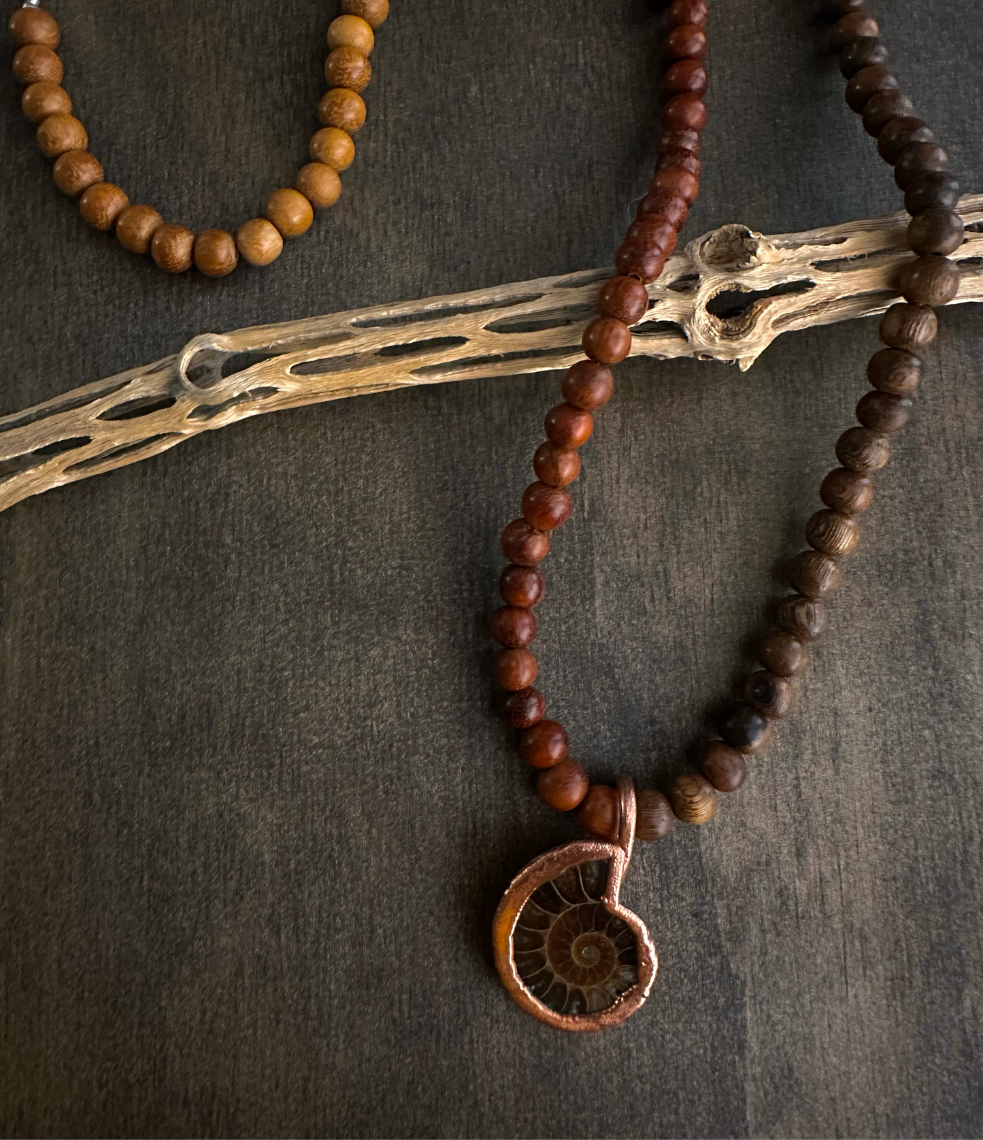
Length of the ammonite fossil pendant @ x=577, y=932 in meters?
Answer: 0.043 meters.
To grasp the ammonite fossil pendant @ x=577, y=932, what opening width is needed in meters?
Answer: 0.026 meters.
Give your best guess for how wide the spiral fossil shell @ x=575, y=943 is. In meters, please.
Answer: 0.020 meters.
